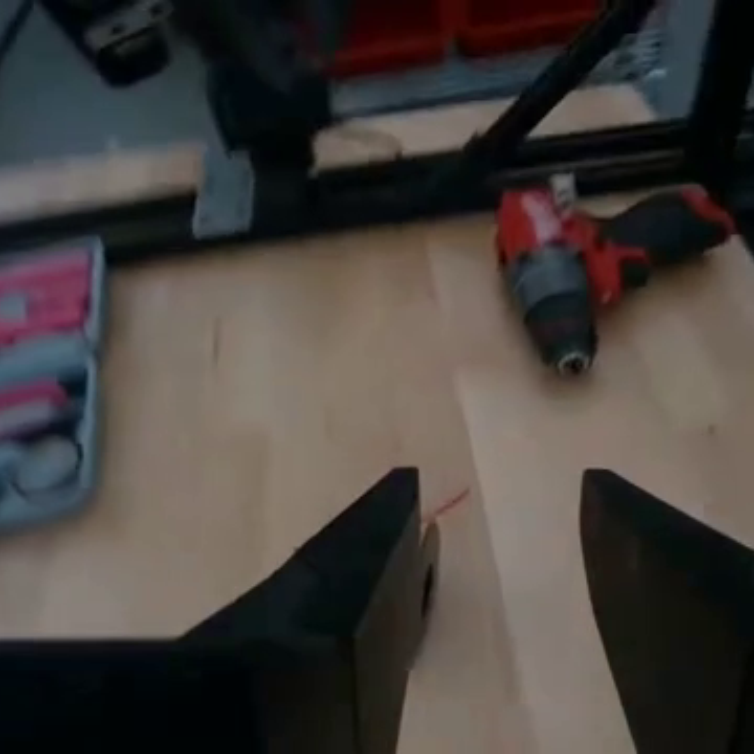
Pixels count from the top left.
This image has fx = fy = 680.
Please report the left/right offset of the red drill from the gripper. Right by 82 millimeters
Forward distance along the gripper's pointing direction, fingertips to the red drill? Roughly 369 millimeters
